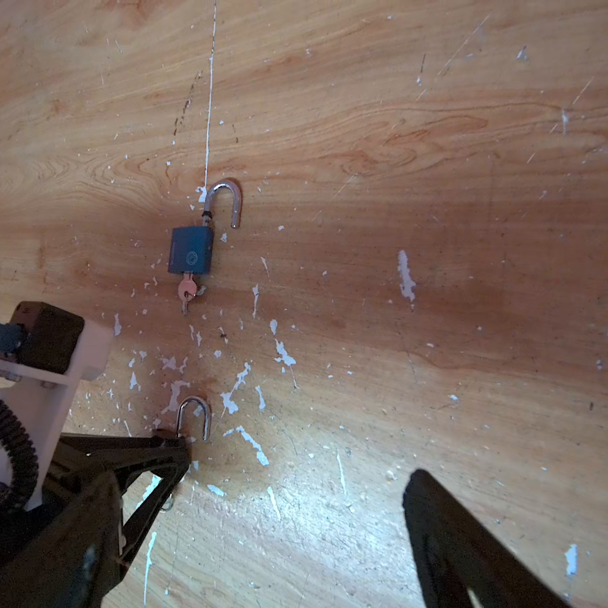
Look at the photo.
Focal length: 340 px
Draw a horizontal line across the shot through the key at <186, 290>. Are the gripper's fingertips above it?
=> No
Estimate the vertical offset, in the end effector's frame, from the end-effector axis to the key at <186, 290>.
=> 1.3 inches down
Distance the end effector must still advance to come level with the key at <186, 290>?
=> 7.3 inches
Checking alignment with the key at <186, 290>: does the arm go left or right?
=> Left
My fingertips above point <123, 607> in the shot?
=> Yes
